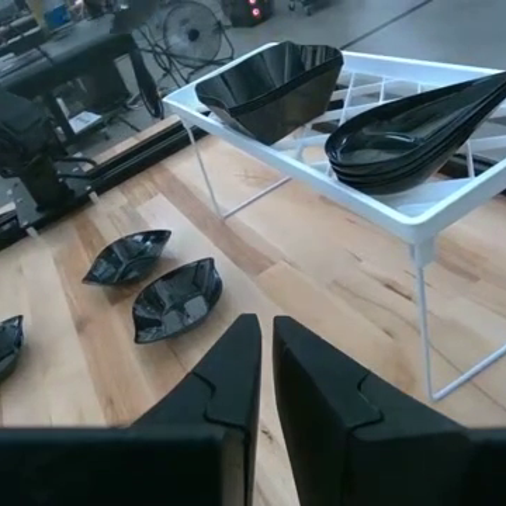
I'm about to grab the glossy black leaf-shaped mini plate at (176,302). How wide is it, in mm? ~88 mm
Compute the depth of the glossy black leaf-shaped mini plate at (176,302) in camera coordinates. [mm] ~424 mm
